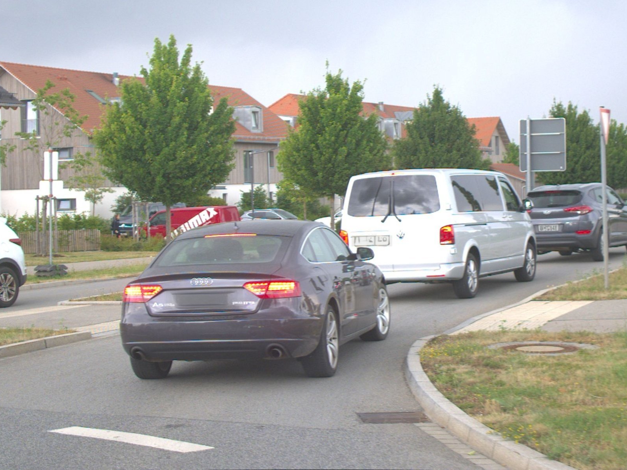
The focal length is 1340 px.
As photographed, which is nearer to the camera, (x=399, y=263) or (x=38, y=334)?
(x=38, y=334)

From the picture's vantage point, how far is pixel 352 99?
170ft

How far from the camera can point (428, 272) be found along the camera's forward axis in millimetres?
19267

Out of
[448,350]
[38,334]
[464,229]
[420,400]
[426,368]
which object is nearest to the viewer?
[420,400]

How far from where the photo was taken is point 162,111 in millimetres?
40735

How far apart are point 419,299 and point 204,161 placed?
68.9 feet

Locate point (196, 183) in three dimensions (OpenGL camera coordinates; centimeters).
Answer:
(-356, 154, -4079)

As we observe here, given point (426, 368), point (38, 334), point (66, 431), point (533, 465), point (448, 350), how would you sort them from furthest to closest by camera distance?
1. point (38, 334)
2. point (448, 350)
3. point (426, 368)
4. point (66, 431)
5. point (533, 465)

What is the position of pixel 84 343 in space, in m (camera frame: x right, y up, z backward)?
(-2.70, -1.27, -15.82)

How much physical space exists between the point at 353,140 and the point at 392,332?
3731 cm

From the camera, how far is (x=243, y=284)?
11035mm

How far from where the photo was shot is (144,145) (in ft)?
133

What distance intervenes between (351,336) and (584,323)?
4048 mm

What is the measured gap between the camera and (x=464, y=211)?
1957 cm

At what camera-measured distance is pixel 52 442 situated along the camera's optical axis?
29.7ft

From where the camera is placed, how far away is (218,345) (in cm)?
1094

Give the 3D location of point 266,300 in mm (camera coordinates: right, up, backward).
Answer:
(-381, -528, -10955)

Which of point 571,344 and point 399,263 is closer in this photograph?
point 571,344

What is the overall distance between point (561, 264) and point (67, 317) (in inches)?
503

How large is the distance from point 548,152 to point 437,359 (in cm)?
6170

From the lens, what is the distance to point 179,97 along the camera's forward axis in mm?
40933

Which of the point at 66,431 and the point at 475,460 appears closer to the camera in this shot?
the point at 475,460

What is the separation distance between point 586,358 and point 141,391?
3923mm
